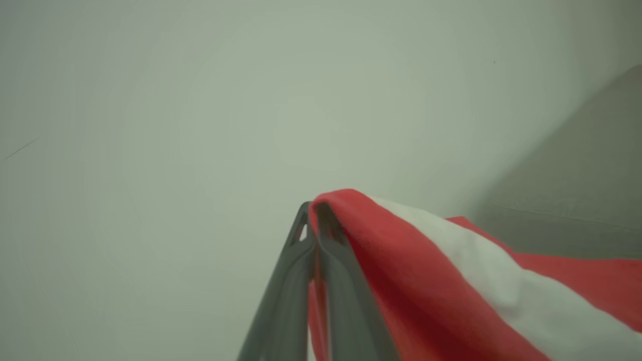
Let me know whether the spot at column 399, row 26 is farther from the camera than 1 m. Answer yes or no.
no
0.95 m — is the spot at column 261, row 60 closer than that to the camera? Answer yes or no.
yes
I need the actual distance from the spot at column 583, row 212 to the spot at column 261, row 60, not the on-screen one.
That's roughly 0.612 m.
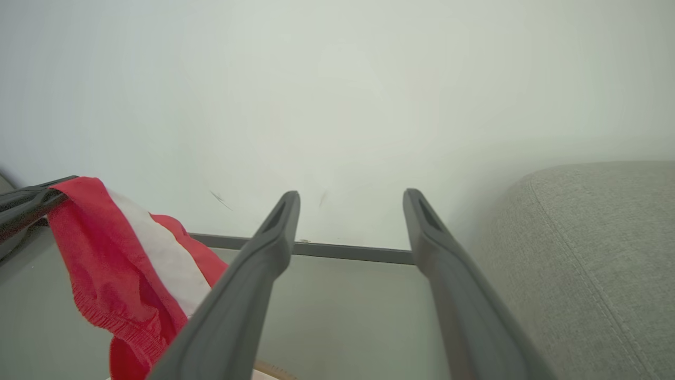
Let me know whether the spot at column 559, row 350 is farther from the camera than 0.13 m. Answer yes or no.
yes
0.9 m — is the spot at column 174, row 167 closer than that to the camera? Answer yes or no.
yes
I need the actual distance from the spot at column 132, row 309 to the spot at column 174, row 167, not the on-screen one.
That's roughly 0.442 m.
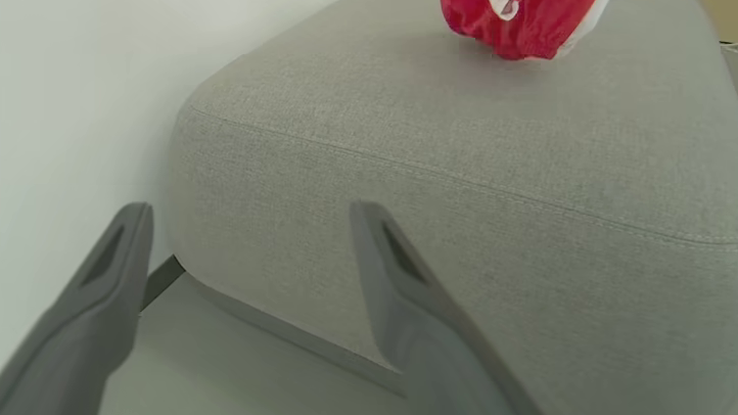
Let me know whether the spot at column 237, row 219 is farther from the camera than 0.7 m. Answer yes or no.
no
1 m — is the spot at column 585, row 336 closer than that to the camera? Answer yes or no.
yes
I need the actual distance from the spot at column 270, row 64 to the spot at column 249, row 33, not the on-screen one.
That's roughly 0.211 m.
